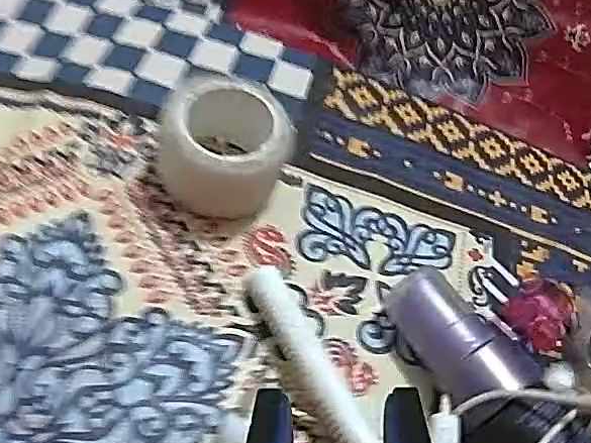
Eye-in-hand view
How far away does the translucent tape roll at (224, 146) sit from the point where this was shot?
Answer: roughly 17.3 centimetres
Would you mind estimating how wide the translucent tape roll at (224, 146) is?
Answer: roughly 3.5 centimetres
